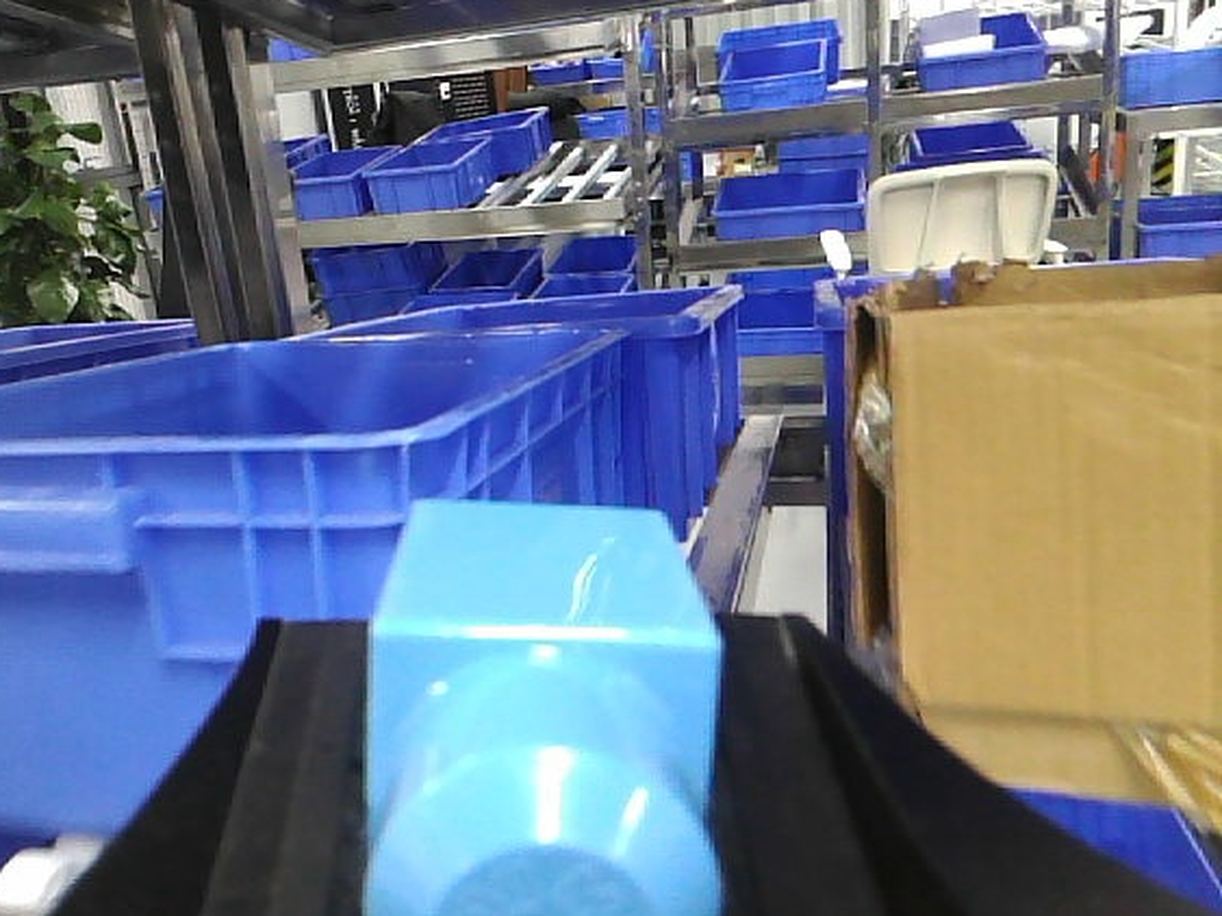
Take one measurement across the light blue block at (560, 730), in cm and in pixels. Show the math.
True size ≈ 3.0 cm
Edge pixels: (370, 730), (713, 730)
Apparent size = 713 - 370 = 343 px
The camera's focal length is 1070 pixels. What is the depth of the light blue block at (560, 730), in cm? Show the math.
Distance from the camera = focal length · true size / apparent size = 1070 · 3.0 / 343 = 9.4 cm
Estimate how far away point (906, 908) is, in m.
0.077
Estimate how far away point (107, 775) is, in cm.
41.9
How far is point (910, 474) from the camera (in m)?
0.427
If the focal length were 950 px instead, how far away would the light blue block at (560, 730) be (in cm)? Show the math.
Distance from the camera = focal length · true size / apparent size = 950 · 3.0 / 343 = 8.3 cm
